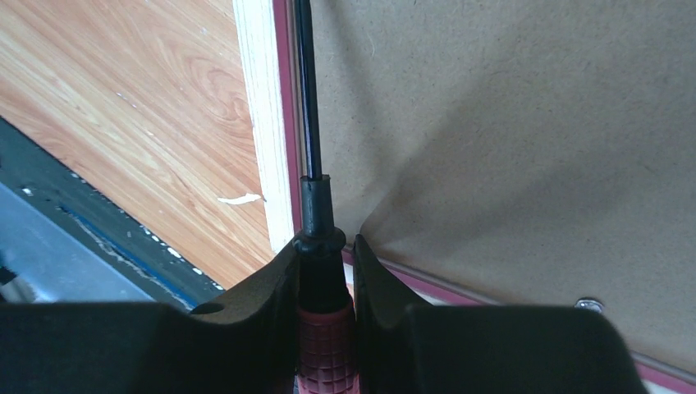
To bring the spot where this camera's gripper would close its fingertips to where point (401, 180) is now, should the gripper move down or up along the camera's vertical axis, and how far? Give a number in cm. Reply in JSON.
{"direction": "up", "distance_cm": 2.5}

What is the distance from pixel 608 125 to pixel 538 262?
0.197ft

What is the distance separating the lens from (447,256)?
5.96 inches

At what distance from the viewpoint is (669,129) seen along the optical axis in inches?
3.39

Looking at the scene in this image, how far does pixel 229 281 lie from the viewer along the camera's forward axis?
25.8 centimetres

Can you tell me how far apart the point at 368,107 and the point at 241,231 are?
0.404 feet

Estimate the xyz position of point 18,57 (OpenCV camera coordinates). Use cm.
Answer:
(-19.2, -8.1, 20.6)

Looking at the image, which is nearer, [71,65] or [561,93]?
[561,93]

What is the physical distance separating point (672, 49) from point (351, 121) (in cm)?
8.8

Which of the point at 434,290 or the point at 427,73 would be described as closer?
the point at 427,73

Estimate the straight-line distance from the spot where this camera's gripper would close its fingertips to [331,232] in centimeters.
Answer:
2.7

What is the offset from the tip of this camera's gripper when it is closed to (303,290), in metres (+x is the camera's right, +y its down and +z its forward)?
(-0.008, 0.013, -0.030)

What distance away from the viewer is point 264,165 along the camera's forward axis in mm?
158

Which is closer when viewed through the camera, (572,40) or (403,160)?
(572,40)

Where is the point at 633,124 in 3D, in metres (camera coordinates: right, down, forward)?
(0.074, -0.018, 0.089)

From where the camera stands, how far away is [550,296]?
141 mm

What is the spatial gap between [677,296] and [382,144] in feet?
0.362

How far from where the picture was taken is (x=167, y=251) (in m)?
0.276

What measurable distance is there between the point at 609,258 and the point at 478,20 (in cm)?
9.1

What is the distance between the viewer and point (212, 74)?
147 mm

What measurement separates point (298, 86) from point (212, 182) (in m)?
0.092

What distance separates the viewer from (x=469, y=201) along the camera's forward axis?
0.429 ft

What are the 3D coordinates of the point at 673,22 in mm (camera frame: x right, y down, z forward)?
(70, -37, 74)

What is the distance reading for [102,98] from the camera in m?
0.193

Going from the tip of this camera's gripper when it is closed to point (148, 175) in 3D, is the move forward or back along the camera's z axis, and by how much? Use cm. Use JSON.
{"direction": "forward", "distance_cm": 7.1}

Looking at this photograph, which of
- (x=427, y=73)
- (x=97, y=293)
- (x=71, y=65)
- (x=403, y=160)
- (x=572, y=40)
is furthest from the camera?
(x=97, y=293)

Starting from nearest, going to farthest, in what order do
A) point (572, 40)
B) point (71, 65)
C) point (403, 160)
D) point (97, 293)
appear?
point (572, 40)
point (403, 160)
point (71, 65)
point (97, 293)
